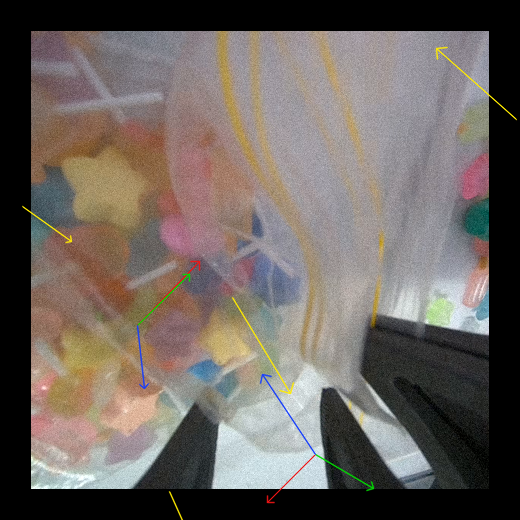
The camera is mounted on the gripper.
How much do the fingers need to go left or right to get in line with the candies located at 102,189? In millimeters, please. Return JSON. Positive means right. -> {"right_mm": -53}
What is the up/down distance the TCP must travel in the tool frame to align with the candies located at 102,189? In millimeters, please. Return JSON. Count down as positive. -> {"down_mm": -69}
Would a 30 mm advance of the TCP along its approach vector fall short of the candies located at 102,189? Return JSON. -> {"estimate": false}
